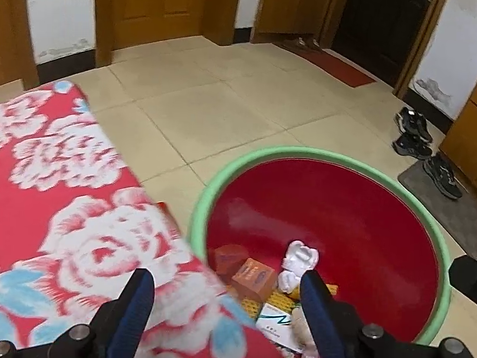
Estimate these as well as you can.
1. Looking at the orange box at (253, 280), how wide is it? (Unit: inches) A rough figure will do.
2 in.
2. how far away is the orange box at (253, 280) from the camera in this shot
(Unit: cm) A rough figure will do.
41 cm.
